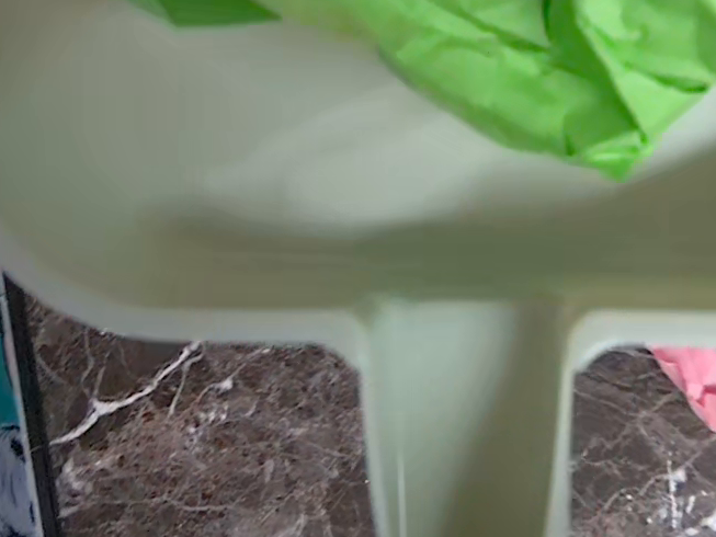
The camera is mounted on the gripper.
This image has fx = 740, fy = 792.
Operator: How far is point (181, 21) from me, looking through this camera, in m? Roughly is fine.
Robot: about 0.10 metres
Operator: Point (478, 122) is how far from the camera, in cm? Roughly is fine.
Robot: about 10 centimetres
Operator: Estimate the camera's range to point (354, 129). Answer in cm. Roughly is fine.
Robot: about 10 centimetres
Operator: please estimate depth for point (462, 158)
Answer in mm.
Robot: about 97 millimetres
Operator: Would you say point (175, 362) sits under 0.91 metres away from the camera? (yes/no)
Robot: yes
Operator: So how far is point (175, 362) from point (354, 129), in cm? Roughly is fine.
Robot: about 42 centimetres
